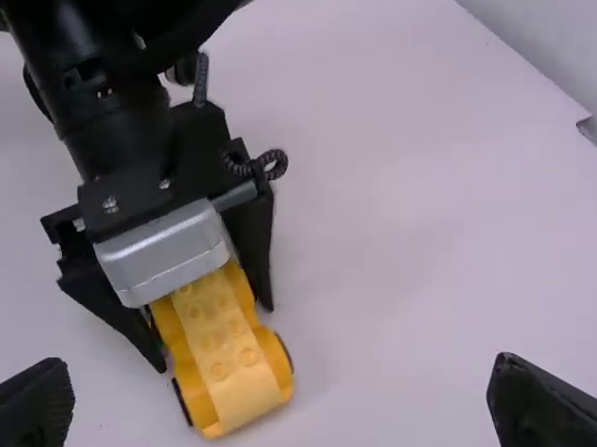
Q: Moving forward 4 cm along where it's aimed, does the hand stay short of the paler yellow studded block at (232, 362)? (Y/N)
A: Y
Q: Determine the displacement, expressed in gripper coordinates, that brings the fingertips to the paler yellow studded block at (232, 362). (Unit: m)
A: 0.023 to the left, 0.082 down and 0.090 forward
